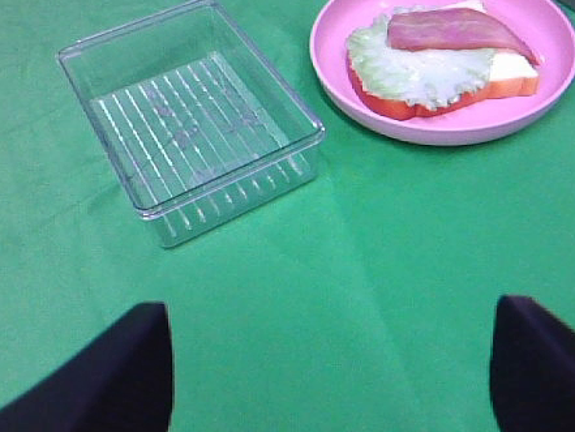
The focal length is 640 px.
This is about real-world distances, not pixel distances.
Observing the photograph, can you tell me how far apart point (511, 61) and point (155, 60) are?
0.291 meters

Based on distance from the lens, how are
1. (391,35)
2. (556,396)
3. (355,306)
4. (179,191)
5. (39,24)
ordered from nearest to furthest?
(556,396), (355,306), (179,191), (391,35), (39,24)

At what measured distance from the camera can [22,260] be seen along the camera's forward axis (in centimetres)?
44.6

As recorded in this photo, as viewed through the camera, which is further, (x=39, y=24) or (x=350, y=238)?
(x=39, y=24)

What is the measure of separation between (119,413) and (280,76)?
393mm

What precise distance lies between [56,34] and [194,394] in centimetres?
38.1

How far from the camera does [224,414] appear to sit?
14.52 inches

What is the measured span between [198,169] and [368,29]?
184 millimetres

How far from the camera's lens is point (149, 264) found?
435mm

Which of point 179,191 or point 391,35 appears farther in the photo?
point 391,35

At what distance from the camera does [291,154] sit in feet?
1.386

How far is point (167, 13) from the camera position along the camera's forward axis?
1.715 ft

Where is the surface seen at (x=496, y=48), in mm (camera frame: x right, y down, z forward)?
(164, -131, 490)

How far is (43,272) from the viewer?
0.439 m

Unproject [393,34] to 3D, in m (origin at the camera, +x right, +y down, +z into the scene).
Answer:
(0.086, -0.147, 0.511)

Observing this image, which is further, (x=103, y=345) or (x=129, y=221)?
(x=129, y=221)

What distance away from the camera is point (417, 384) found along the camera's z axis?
36.8 centimetres

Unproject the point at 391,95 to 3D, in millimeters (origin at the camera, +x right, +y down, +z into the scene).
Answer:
(78, -90, 474)

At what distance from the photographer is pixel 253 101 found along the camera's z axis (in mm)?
521

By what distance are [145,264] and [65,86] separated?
0.205 metres

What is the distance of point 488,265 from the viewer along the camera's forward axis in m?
0.409

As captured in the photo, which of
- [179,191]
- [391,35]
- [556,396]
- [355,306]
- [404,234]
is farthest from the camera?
[391,35]

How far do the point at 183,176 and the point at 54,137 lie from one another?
0.117 meters
